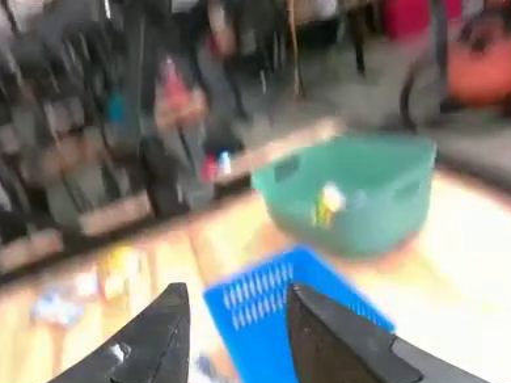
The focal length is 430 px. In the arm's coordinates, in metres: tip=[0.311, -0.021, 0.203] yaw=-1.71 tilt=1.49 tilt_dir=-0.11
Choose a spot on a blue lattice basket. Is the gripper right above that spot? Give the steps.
Blue lattice basket: pixel (258, 344)
Going straight down, the gripper lands: below the picture
Error right in the picture ≈ -0.031 m
Error up in the picture ≈ 0.226 m
Picture right, in the arm's axes = (cos(yaw), sin(yaw)) = (cos(-1.71), sin(-1.71)) = (-0.139, -0.990)
Picture up, in the arm's axes = (-sin(yaw), cos(yaw)) = (0.990, -0.139)
Move = error right * picture right + error up * picture up = -0.031 * (-0.139, -0.990) + 0.226 * (0.990, -0.139) = (0.228, -0.001) m
New position = tip + move = (0.311, -0.021) + (0.228, -0.001) = (0.539, -0.022) m
Length of the move = sqrt(0.228^2 + (-0.001)^2) = 0.228 m
Lined up (within 0.02 m)? 0.228 >= 0.02, so no
